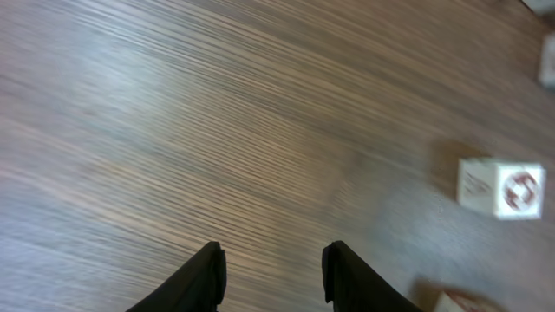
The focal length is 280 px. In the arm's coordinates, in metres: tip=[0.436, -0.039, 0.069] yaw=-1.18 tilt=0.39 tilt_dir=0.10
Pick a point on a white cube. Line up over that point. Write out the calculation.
White cube: at (499, 191)
Spot straight below the gripper: (261, 201)
Error right in the picture ~ 0.135 m
Error up in the picture ~ 0.010 m
Picture right, in the arm's axes = (cos(yaw), sin(yaw)) = (cos(-1.18), sin(-1.18)) = (0.381, -0.925)
Picture up, in the arm's axes = (-sin(yaw), cos(yaw)) = (0.925, 0.381)
Move = error right * picture right + error up * picture up = 0.135 * (0.381, -0.925) + 0.010 * (0.925, 0.381) = (0.061, -0.121) m
Target = tip + move = (0.436, -0.039) + (0.061, -0.121) = (0.497, -0.160) m
Distance to move = sqrt(0.061**2 + (-0.121)**2) = 0.136 m
Lined up before the move (within 0.02 m)? 0.136 >= 0.02, so no
